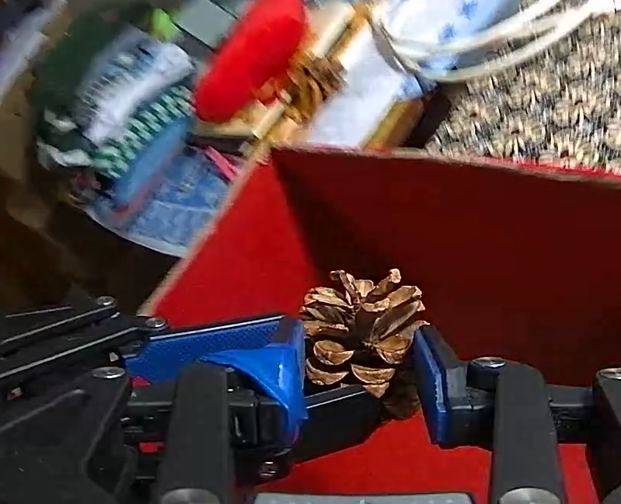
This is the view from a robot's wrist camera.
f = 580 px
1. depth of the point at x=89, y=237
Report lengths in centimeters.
116.6 centimeters
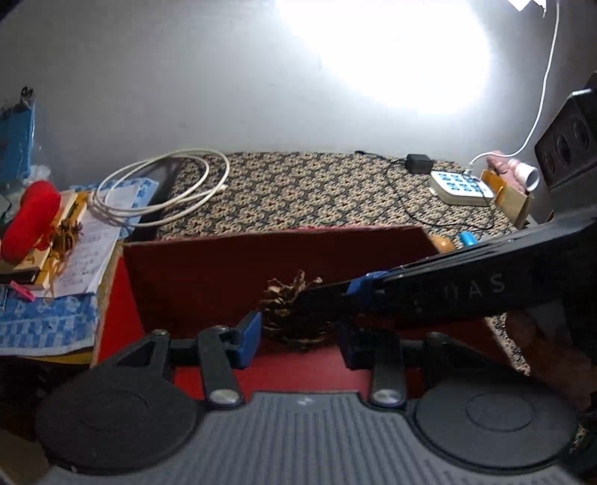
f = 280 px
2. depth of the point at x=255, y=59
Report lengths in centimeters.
45.5 centimeters
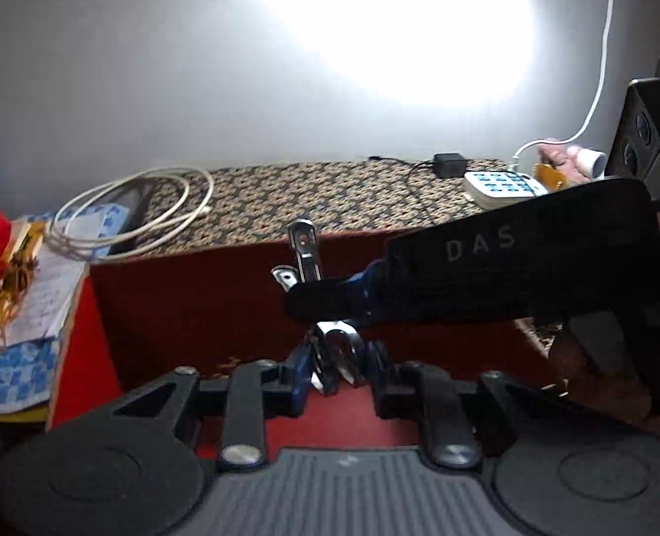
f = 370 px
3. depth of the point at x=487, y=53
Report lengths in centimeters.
61.1 centimeters
